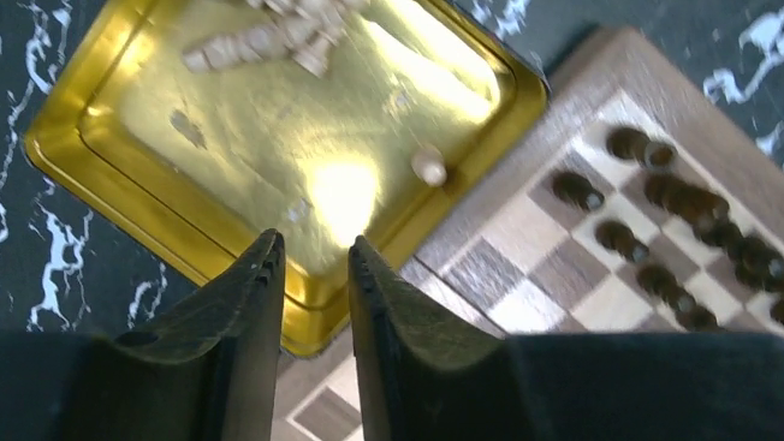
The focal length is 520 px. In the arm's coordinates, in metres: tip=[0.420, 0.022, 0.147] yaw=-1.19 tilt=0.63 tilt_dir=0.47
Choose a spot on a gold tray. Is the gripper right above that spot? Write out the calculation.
Gold tray: pixel (217, 156)
Spot straight below the gripper: (334, 158)
Gap right in the picture: about -0.063 m
Gap up in the picture: about -0.001 m
Picture right, in the arm's axes = (cos(yaw), sin(yaw)) = (cos(-1.19), sin(-1.19)) = (0.372, -0.928)
Picture up, in the arm's axes = (-sin(yaw), cos(yaw)) = (0.928, 0.372)
Move = gap right * picture right + gap up * picture up = -0.063 * (0.372, -0.928) + (-0.001) * (0.928, 0.372) = (-0.024, 0.058) m
Goal = tip + move = (0.420, 0.022) + (-0.024, 0.058) = (0.396, 0.080) m
Distance to move = sqrt((-0.024)^2 + 0.058^2) = 0.063 m
Lined up (within 0.02 m)? 0.063 >= 0.02, so no
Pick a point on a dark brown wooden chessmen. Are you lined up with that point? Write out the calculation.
Dark brown wooden chessmen: pixel (630, 144)
Spot straight below the gripper: (334, 158)
Gap right in the picture: about 0.131 m
Gap up in the picture: about 0.014 m
Picture right, in the arm's axes = (cos(yaw), sin(yaw)) = (cos(-1.19), sin(-1.19)) = (0.372, -0.928)
Picture up, in the arm's axes = (-sin(yaw), cos(yaw)) = (0.928, 0.372)
Move = gap right * picture right + gap up * picture up = 0.131 * (0.372, -0.928) + 0.014 * (0.928, 0.372) = (0.062, -0.116) m
Goal = tip + move = (0.420, 0.022) + (0.062, -0.116) = (0.482, -0.094) m
Distance to move = sqrt(0.062^2 + (-0.116)^2) = 0.132 m
Lined up (within 0.02 m)? 0.132 >= 0.02, so no
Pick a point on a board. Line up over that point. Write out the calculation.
Board: pixel (514, 267)
Spot straight below the gripper: (334, 158)
Gap right in the picture: about 0.090 m
Gap up in the picture: about -0.050 m
Picture right, in the arm's axes = (cos(yaw), sin(yaw)) = (cos(-1.19), sin(-1.19)) = (0.372, -0.928)
Picture up, in the arm's axes = (-sin(yaw), cos(yaw)) = (0.928, 0.372)
Move = gap right * picture right + gap up * picture up = 0.090 * (0.372, -0.928) + (-0.050) * (0.928, 0.372) = (-0.013, -0.102) m
Goal = tip + move = (0.420, 0.022) + (-0.013, -0.102) = (0.407, -0.080) m
Distance to move = sqrt((-0.013)^2 + (-0.102)^2) = 0.103 m
Lined up already (within 0.02 m)? 0.103 >= 0.02, so no
